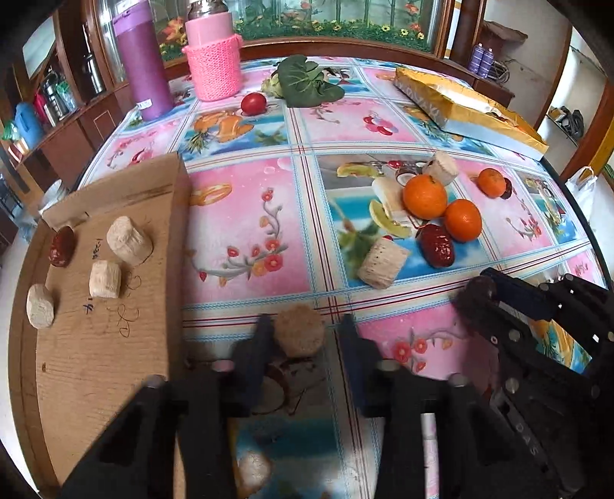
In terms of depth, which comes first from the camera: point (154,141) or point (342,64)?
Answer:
point (154,141)
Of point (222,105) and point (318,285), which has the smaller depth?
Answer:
point (318,285)
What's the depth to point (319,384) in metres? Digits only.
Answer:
0.112
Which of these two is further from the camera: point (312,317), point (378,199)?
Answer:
point (378,199)
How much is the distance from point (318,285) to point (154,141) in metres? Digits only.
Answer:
0.285
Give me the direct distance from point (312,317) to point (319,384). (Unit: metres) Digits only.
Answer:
0.037
